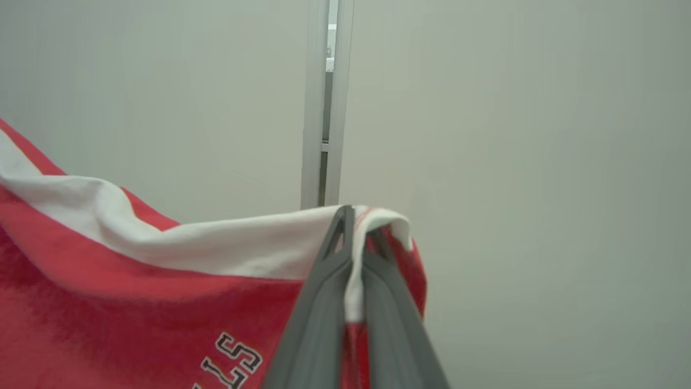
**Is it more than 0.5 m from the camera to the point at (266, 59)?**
Yes.

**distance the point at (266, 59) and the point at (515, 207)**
Approx. 0.584 m.

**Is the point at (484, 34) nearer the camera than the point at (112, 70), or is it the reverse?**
The point at (484, 34).

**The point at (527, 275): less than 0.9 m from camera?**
Yes.

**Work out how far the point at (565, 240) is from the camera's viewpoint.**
Approx. 0.551 m.

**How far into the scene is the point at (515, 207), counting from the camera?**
Approx. 0.566 m.

